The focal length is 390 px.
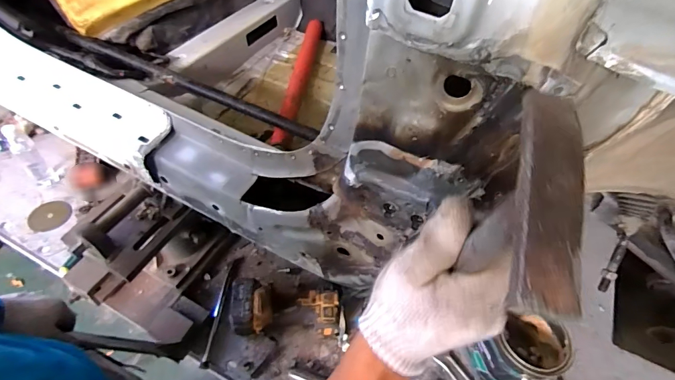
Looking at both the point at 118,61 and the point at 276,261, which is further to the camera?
the point at 276,261

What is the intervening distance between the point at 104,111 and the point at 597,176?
853 mm

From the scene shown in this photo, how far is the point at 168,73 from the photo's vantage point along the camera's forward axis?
774mm

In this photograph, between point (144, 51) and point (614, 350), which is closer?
point (144, 51)

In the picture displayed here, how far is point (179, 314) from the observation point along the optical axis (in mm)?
867

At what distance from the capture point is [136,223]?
79.2cm

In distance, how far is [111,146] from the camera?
0.698m

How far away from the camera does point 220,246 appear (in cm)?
101.5

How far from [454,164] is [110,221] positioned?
2.220 feet

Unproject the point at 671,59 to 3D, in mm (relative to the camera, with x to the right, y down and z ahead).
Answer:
(173, -68, 200)

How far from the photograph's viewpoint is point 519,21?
8.86 inches

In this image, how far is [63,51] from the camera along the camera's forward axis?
2.509 feet

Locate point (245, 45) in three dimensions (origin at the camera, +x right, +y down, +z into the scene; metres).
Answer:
(-0.231, -0.362, 0.969)

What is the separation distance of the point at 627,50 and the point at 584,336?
3.288ft

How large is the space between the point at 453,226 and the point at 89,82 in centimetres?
73.0

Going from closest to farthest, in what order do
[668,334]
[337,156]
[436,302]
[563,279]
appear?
1. [563,279]
2. [436,302]
3. [337,156]
4. [668,334]

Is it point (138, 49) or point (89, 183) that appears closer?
point (138, 49)

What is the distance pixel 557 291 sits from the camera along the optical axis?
0.136 m

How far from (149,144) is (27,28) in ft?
1.363

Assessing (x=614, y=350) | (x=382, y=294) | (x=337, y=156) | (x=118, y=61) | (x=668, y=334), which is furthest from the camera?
(x=668, y=334)

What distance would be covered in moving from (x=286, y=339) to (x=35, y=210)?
0.818 metres

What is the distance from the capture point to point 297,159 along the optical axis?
54.0 centimetres

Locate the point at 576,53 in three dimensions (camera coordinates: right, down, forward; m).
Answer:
(0.139, -0.079, 0.224)
